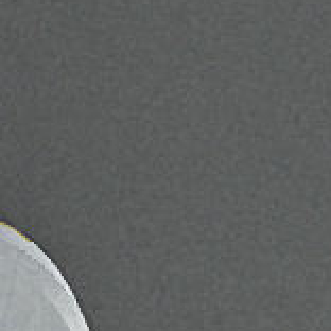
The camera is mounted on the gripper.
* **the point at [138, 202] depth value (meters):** 0.258
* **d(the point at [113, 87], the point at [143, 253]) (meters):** 0.044
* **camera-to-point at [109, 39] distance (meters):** 0.251
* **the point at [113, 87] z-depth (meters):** 0.253
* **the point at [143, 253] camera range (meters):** 0.260
